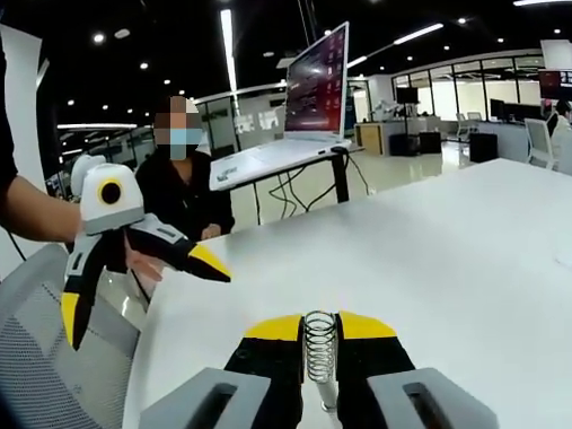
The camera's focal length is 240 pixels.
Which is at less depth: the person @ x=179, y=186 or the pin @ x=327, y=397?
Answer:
The pin.
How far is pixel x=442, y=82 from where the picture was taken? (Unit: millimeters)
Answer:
Approximately 4171 mm.
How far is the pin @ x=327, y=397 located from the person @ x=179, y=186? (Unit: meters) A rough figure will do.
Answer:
Approximately 0.82 m.
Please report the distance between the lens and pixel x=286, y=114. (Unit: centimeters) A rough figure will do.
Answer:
Approximately 69 cm.
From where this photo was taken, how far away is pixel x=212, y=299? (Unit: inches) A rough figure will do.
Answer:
Approximately 12 in.
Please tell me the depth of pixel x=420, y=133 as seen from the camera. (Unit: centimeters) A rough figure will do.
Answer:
Approximately 423 cm.
